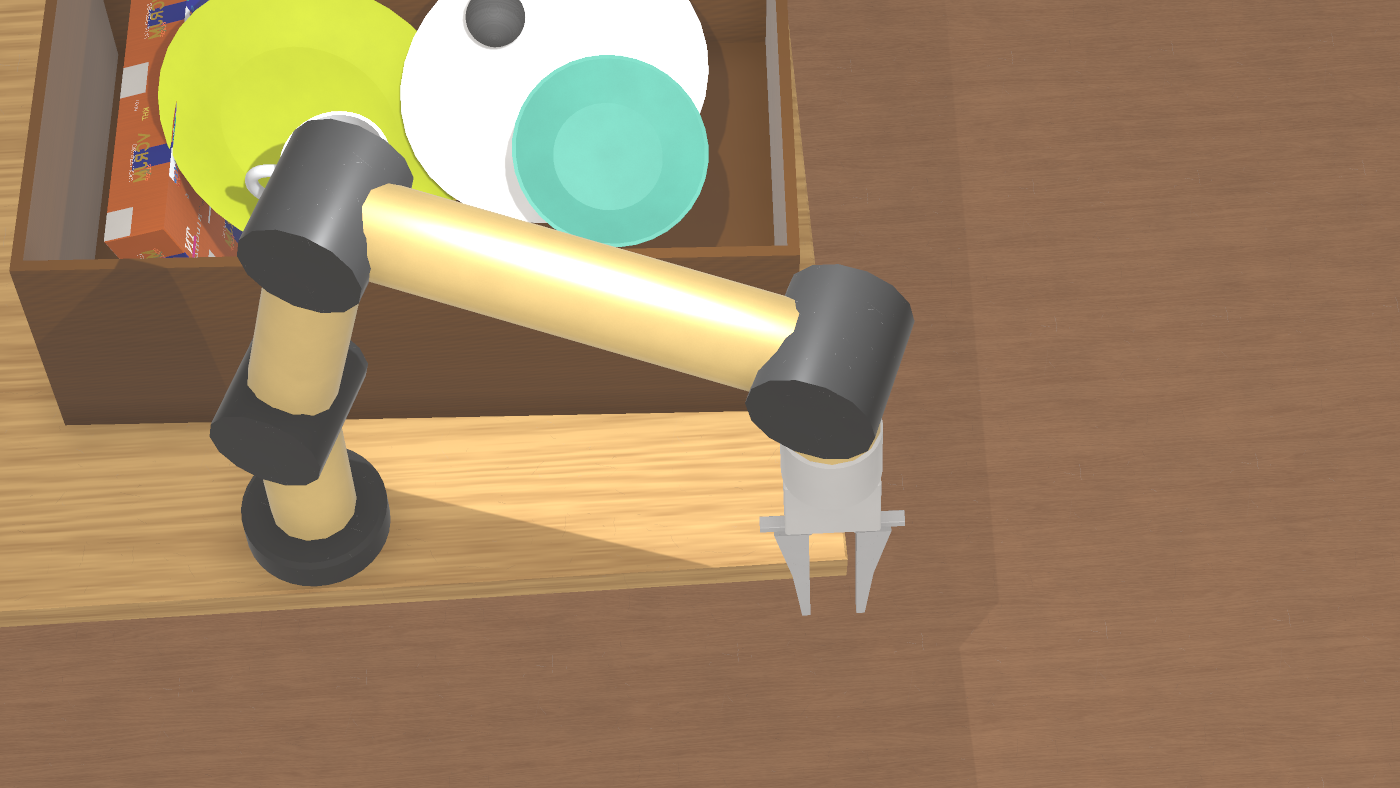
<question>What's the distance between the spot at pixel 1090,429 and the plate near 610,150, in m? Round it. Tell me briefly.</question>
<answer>~1.3 m</answer>
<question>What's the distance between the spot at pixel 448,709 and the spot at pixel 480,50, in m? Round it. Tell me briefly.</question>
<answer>~1.1 m</answer>
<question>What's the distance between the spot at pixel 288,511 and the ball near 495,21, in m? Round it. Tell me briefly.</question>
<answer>~0.4 m</answer>
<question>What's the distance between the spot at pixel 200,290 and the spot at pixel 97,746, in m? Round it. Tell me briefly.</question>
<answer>~1.2 m</answer>
